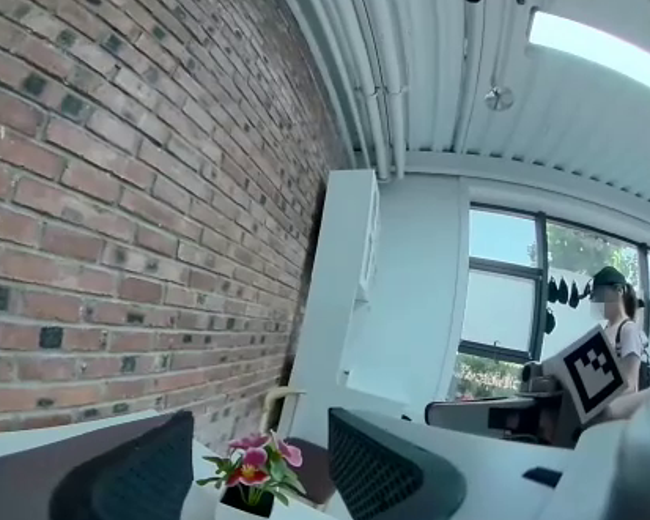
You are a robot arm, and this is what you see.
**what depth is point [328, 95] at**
157 centimeters

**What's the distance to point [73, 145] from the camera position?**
25 centimeters

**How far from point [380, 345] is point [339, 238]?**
125 centimeters

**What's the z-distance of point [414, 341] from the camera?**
207 centimeters

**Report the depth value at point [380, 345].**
210 centimeters

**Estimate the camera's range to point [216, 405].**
68 centimeters

